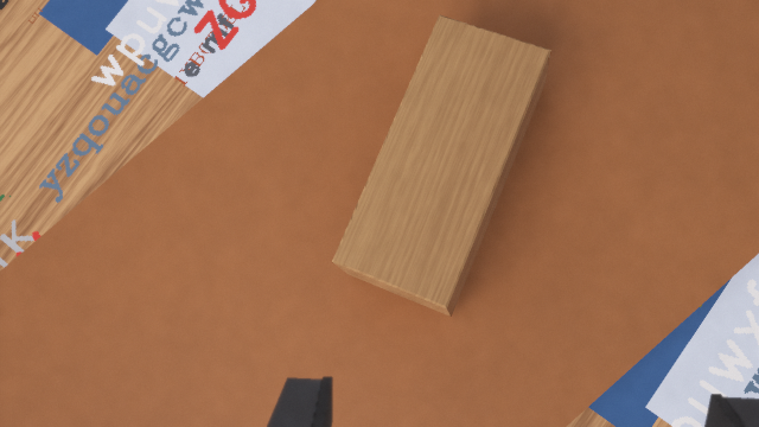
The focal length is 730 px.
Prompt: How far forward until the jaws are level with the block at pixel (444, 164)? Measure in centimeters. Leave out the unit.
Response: 17.2

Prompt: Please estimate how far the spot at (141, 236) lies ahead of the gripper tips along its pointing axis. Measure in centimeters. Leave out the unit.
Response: 20.6

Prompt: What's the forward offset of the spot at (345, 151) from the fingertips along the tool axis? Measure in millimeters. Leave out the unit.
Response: 218

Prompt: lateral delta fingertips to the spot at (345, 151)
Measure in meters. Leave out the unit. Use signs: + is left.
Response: +0.050

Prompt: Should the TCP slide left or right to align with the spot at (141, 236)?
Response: left

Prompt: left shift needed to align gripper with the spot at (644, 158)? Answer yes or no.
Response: No.

